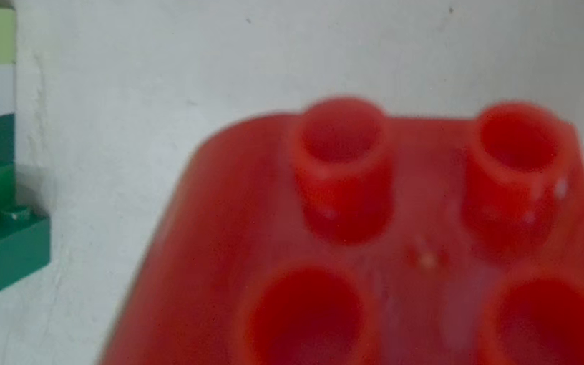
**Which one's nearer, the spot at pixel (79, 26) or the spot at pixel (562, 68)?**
The spot at pixel (562, 68)

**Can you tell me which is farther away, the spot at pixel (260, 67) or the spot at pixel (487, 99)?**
The spot at pixel (260, 67)

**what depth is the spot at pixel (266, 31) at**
18.0 cm

